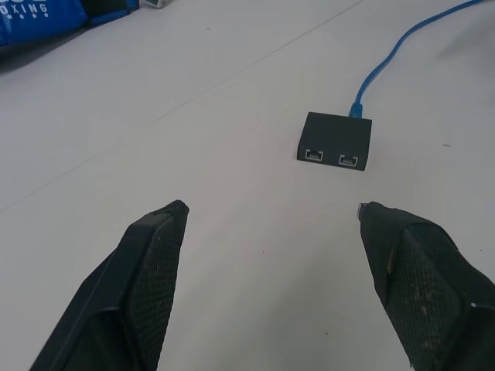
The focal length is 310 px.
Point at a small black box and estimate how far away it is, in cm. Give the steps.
Position in the image: (336, 141)
Edge pixels: (300, 136), (368, 145)
Span in pixels = √((368 - 300)² + (145 - 136)²) = 69 px
Actual span ≈ 5.1 cm
Distance from the camera = focal length × actual span / span in pixels = 310 × 5.1 / 69 = 22.9 cm
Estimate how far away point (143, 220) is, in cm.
8.2
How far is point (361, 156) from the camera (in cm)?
22.2
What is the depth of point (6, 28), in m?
0.42
